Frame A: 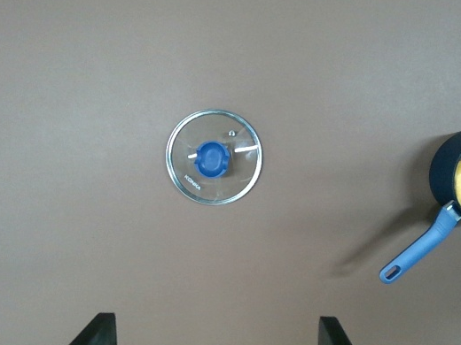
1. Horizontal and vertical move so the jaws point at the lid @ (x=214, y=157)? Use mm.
You'd go 31 millimetres to the left and 107 millimetres up.
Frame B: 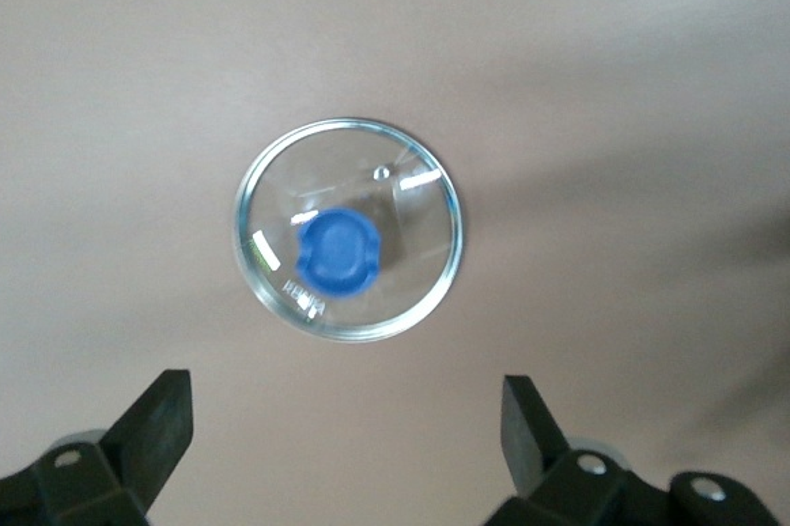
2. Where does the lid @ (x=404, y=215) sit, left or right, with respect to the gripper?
Going by the photo, right.
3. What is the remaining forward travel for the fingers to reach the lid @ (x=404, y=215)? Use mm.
238 millimetres in the pointing direction.
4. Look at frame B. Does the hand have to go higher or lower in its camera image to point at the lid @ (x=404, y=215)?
Needs to go up.
